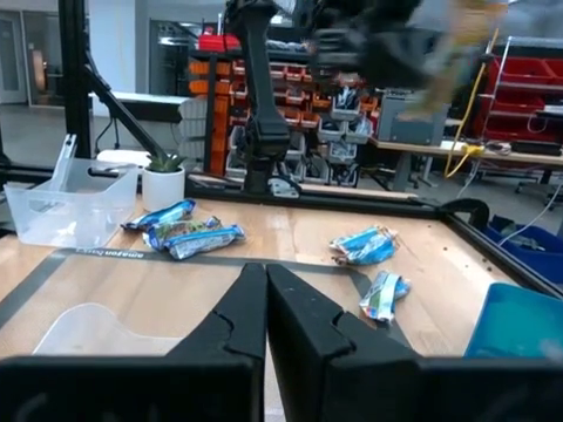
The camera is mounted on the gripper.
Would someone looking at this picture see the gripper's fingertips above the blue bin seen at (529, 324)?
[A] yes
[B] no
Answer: A
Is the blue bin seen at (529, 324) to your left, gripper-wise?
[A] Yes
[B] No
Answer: B
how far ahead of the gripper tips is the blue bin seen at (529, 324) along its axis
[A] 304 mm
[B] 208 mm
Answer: B
